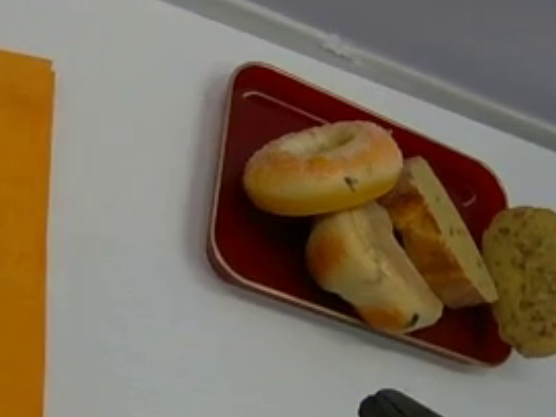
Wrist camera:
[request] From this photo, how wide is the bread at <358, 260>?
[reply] Best guess: 5.0 centimeters.
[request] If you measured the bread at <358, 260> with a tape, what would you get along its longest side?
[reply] Best guess, 8.3 centimeters.
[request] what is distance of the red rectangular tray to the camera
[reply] It's 49.1 centimeters away.
